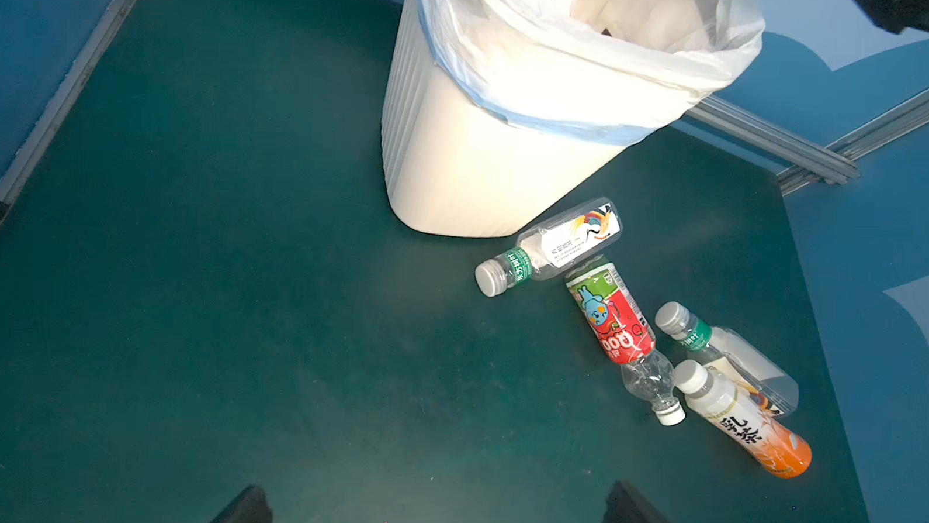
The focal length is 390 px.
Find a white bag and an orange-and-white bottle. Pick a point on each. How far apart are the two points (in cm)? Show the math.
White bag: pixel (570, 82), depth ≈ 27.2 cm
Orange-and-white bottle: pixel (718, 401), depth ≈ 48.9 cm
Gap across the image ≈ 38.3 cm
Depth gap = 48.9 − 27.2 = 21.7 cm
Total distance = √(gap across the image² + depth gap²) = √(38.3² + 21.7²) = 44.0 cm
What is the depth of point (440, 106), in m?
0.324
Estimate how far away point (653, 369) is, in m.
0.471
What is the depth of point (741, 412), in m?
0.490
